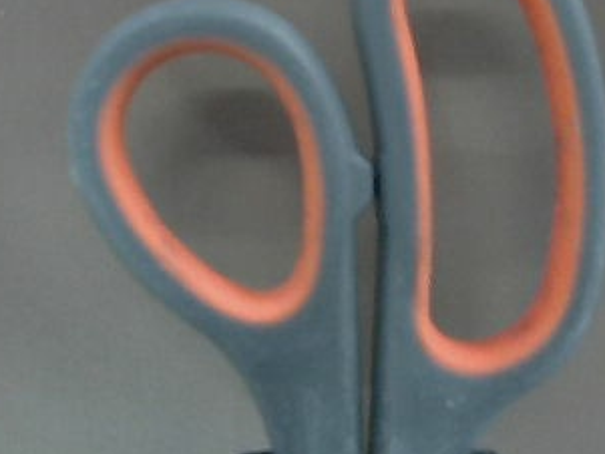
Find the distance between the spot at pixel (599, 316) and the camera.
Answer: 174 millimetres
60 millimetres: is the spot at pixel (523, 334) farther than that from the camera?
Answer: Yep
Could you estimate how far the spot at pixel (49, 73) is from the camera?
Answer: 156 millimetres
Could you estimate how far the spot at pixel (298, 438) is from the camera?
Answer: 143 millimetres
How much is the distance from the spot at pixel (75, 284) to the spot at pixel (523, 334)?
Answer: 77 millimetres
